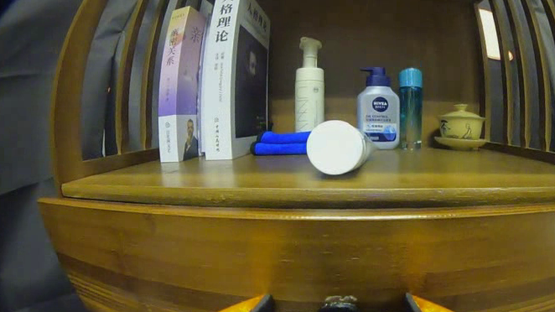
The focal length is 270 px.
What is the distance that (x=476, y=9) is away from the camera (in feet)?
1.191

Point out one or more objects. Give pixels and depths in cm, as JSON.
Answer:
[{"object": "white pump bottle", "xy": [308, 89], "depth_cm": 37.5}, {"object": "saucer", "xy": [460, 144], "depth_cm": 34.5}, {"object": "countertop", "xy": [339, 185], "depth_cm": 14.9}, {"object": "blue-capped pump bottle", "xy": [378, 106], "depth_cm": 35.4}, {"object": "folded blue cloth", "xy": [281, 139], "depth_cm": 33.3}]

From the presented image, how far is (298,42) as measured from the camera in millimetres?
477

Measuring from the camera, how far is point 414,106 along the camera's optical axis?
1.171 feet

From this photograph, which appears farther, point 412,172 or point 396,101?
point 396,101

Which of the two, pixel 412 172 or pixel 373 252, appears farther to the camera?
pixel 412 172

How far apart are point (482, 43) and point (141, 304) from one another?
64.6 cm

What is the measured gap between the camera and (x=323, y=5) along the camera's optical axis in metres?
0.463

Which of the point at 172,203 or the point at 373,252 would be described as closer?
the point at 373,252

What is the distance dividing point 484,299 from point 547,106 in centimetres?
29.5

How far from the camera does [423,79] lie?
43.2 cm

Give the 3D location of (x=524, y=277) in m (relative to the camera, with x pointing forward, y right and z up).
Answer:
(0.099, 0.146, -0.082)

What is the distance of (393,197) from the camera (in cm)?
13.2

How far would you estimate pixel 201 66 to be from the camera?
0.353 m

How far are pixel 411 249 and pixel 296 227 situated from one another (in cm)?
6.0

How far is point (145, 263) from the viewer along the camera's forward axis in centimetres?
15.5

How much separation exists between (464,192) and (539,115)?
0.877 ft

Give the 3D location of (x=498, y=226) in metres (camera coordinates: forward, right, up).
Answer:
(0.105, 0.114, -0.040)
